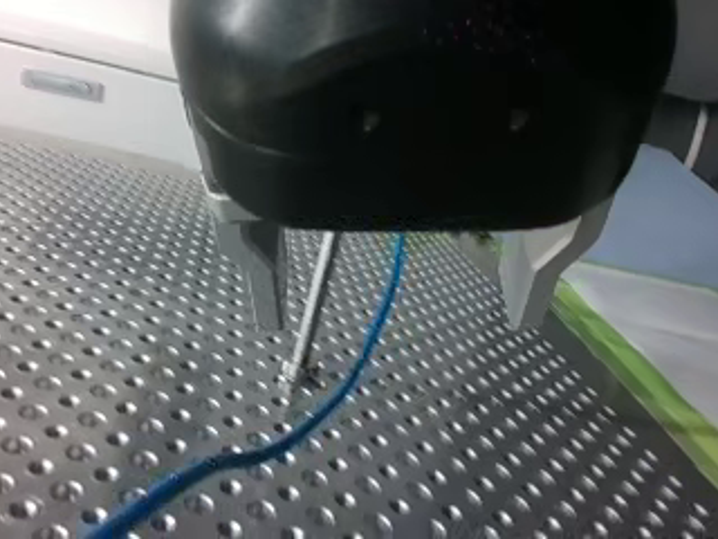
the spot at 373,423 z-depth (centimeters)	29
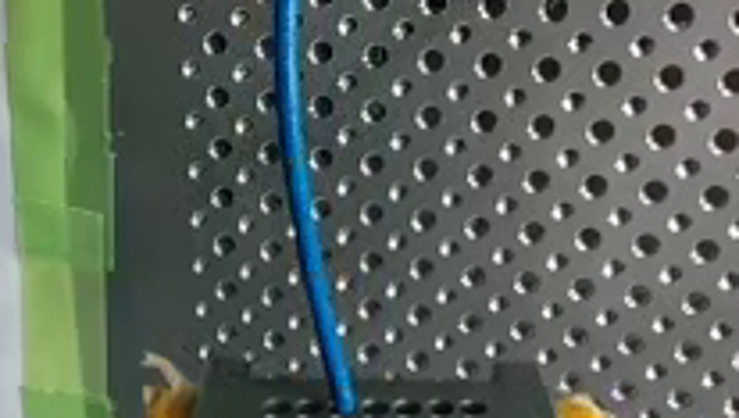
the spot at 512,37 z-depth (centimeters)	37
